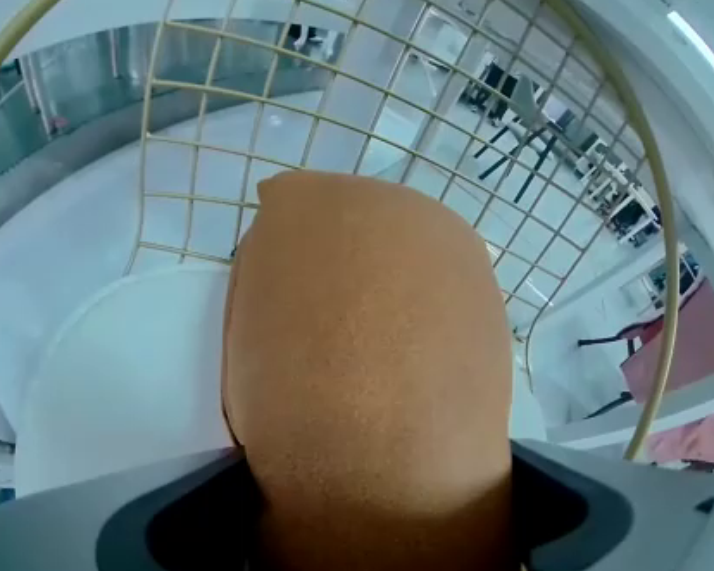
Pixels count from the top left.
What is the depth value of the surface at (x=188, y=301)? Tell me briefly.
Maybe 174 mm.
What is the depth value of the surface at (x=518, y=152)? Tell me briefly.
Maybe 198 mm.
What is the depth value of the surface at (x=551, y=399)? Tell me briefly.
Maybe 909 mm.
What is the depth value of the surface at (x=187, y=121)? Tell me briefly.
Maybe 782 mm.
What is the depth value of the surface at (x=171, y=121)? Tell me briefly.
Maybe 735 mm.
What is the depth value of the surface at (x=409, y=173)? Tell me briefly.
Maybe 215 mm.
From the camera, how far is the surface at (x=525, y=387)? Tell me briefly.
Roughly 222 mm.
